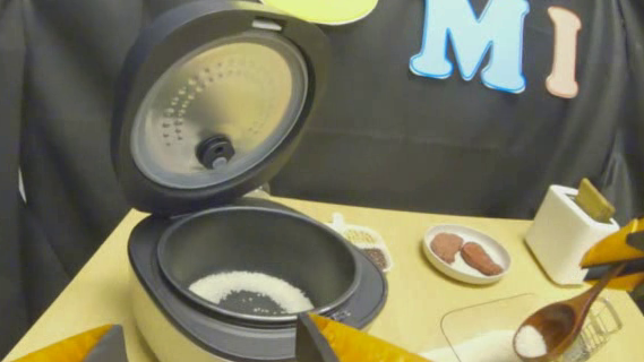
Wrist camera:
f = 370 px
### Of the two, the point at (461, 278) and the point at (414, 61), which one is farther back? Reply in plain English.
I think the point at (414, 61).

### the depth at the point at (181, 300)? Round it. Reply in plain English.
Maybe 29 cm.

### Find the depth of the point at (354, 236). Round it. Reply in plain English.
76 cm or so.

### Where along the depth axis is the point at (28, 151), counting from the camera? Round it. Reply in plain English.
I'd say 72 cm.

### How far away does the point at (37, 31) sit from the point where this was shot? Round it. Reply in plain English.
Maybe 61 cm.

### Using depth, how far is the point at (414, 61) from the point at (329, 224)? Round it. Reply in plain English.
I get 51 cm.

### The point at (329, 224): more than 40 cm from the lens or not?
Yes

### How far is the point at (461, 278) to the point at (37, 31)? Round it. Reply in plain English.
Close to 116 cm.

